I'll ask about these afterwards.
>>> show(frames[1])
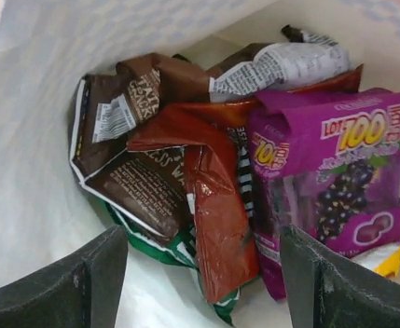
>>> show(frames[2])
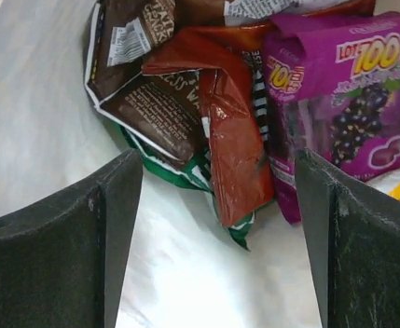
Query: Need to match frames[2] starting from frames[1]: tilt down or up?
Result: down
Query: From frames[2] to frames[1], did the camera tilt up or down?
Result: up
